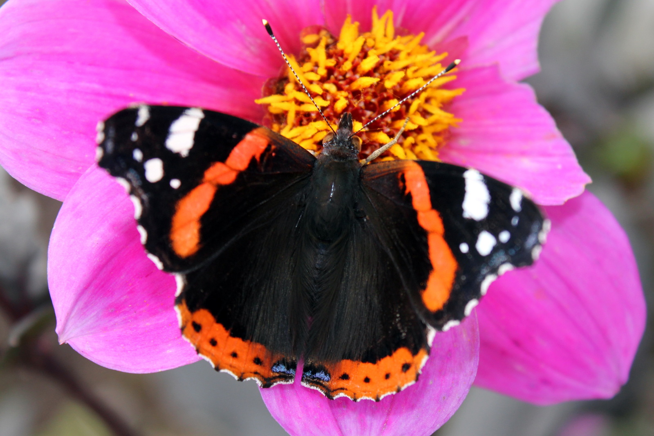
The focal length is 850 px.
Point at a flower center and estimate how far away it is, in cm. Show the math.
Pixel: (365, 90)
Endpoints: (269, 82), (459, 93)
Span in the image = √((459 − 269)² + (93 − 82)²) = 190 px
Actual span ≈ 2.5 cm
Distance from the camera = focal length × actual span / span in the image = 850 × 2.5 / 190 = 11.2 cm
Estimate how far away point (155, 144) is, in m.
0.09
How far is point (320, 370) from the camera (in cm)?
10.2
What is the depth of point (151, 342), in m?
0.10
